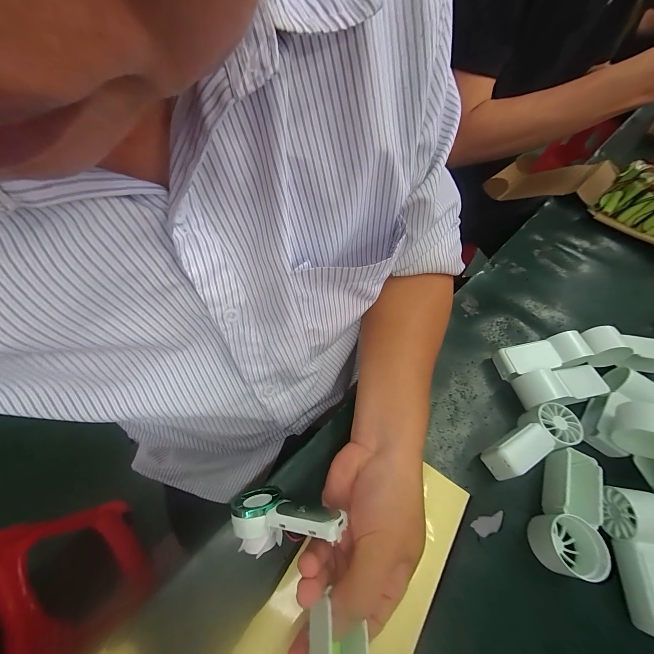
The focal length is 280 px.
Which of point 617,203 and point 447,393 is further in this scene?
point 617,203

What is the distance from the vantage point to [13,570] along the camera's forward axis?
0.468 m

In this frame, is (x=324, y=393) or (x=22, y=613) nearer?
(x=324, y=393)

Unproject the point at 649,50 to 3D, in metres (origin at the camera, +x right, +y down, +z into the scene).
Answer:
(0.416, -0.356, 0.363)

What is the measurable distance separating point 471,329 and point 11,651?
764 millimetres

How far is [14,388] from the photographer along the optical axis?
17.8 cm

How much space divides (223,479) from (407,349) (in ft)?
0.991

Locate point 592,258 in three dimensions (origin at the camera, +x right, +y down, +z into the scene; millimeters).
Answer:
(420, -108, 446)

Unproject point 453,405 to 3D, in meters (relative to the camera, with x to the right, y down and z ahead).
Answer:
(0.135, 0.083, 0.301)

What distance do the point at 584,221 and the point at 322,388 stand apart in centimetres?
52.7

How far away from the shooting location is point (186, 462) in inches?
14.78

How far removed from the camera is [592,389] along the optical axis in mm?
302

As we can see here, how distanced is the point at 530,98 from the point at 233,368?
0.583 meters

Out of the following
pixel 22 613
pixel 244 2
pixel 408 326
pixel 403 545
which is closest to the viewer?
pixel 244 2

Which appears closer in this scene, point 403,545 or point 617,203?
point 403,545

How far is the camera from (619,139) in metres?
0.738

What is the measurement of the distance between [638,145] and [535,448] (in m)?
0.882

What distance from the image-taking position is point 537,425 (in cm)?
26.0

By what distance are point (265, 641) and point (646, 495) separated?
329 mm

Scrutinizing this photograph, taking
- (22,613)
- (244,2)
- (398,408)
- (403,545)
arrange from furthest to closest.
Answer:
(22,613) > (398,408) > (403,545) > (244,2)

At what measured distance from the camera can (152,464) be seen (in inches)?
14.85

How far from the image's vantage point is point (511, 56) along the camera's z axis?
0.441 metres

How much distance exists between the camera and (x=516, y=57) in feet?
1.455
